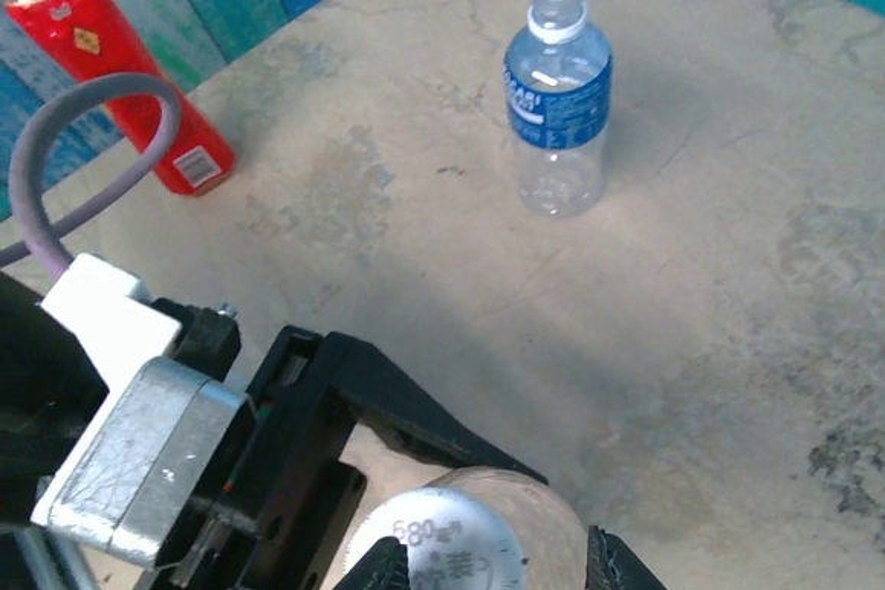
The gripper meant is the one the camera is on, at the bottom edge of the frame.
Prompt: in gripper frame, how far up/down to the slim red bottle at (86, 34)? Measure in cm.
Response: up by 8.3 cm

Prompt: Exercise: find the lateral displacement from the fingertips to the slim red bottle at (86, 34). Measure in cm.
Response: left by 25.3 cm

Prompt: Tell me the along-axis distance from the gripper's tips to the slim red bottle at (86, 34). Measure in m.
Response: ~0.341 m

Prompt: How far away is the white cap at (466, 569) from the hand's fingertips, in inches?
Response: ~0.5 in

